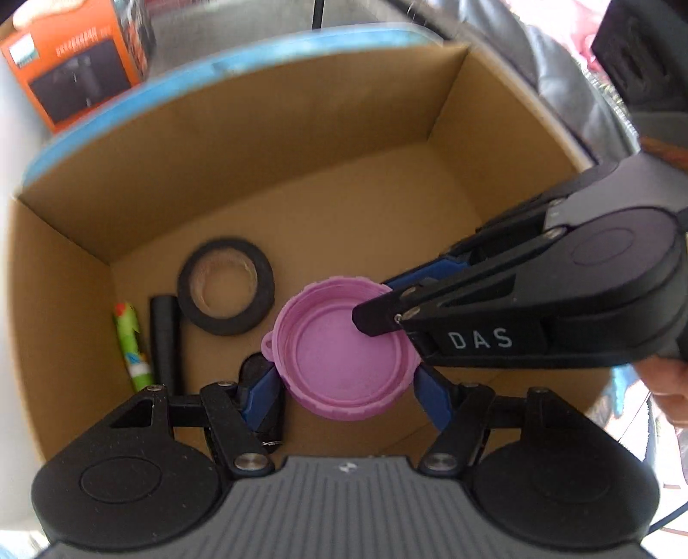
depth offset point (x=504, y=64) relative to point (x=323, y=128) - 16.5 centimeters.
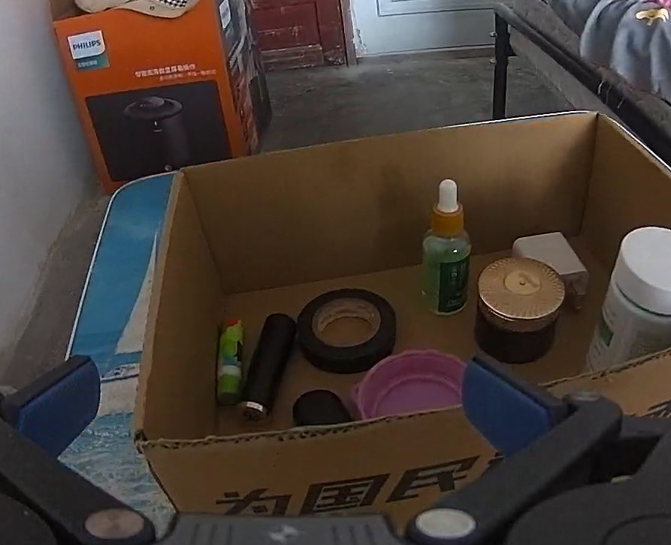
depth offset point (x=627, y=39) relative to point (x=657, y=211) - 38.0 centimeters.
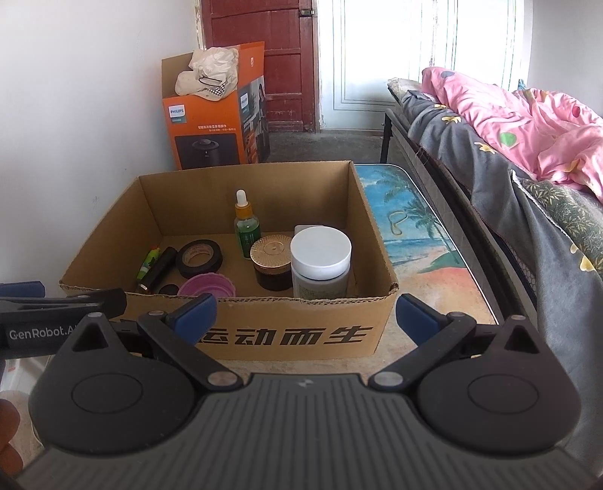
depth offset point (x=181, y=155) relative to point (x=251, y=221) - 104.4 centimeters.
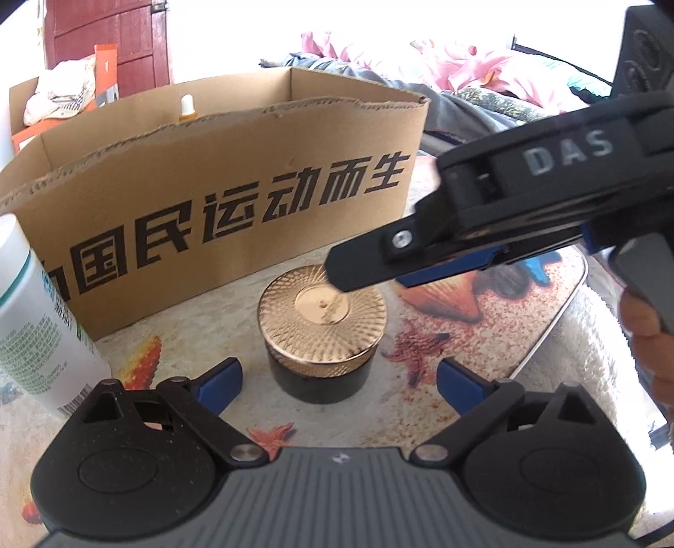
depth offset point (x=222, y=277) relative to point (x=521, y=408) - 11.9 centimeters.
